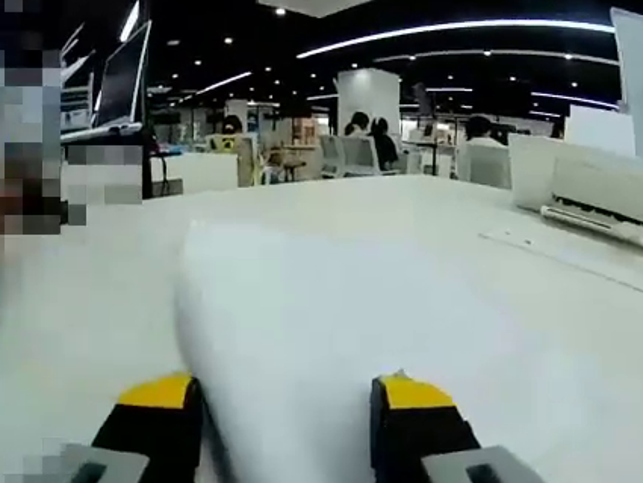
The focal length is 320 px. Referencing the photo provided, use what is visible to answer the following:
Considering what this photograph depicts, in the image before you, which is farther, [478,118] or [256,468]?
[478,118]

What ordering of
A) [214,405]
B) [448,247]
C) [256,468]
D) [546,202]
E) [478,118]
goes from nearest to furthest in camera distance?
[256,468] < [214,405] < [448,247] < [546,202] < [478,118]

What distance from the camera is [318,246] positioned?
11.52 inches

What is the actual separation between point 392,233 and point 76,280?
310mm

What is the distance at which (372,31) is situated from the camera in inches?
155.74

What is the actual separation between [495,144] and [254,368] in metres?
2.520

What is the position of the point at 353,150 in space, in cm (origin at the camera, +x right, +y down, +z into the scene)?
(33.9, -93.0, 318.3)

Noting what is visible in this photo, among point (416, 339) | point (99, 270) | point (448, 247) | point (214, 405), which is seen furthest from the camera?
point (448, 247)

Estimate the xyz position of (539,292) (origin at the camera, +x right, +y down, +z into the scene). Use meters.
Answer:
(0.175, 0.040, 0.208)

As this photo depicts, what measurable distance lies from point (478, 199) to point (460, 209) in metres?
0.178

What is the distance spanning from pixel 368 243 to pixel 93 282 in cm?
24.7

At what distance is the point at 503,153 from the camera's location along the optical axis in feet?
6.629

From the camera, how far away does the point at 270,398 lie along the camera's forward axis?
4.26 inches

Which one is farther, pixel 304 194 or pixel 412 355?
pixel 304 194

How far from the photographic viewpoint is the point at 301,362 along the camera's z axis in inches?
5.17

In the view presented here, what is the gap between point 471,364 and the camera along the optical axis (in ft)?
0.444

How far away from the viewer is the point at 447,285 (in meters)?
0.222

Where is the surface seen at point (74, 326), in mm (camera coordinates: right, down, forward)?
(-138, 49, 136)

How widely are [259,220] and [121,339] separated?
25.8 cm

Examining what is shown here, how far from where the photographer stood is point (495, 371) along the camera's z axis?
5.04 inches

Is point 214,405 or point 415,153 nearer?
point 214,405

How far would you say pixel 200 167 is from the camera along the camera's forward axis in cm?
187.3

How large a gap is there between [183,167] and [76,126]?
127.51 inches
